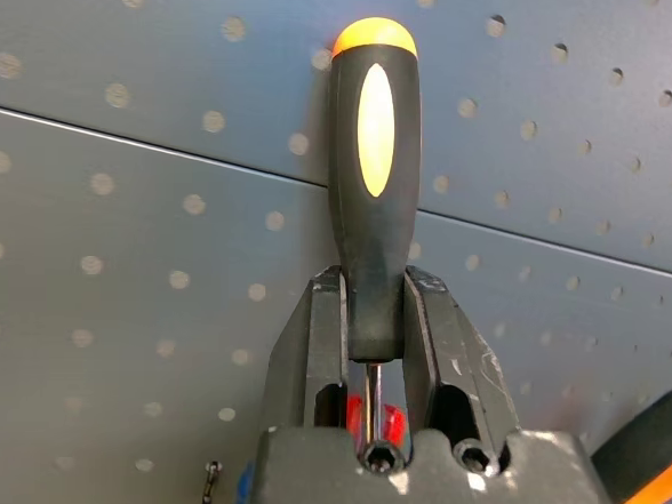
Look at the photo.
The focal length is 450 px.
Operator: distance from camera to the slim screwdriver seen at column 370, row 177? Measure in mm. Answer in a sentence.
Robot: From where the picture was taken, the slim screwdriver seen at column 370, row 177 is about 107 millimeters away.
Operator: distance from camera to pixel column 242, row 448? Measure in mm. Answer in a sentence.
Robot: From where the picture was taken, pixel column 242, row 448 is about 167 millimeters away.
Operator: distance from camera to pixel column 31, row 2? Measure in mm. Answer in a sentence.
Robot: From where the picture was taken, pixel column 31, row 2 is about 106 millimeters away.
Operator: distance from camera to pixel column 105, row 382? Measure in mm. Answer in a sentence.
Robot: From where the picture was taken, pixel column 105, row 382 is about 143 millimeters away.
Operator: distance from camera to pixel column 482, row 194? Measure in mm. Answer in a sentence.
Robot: From where the picture was taken, pixel column 482, row 194 is about 154 millimeters away.
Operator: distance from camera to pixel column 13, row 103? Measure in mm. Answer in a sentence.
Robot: From where the picture was taken, pixel column 13, row 103 is about 112 millimeters away.
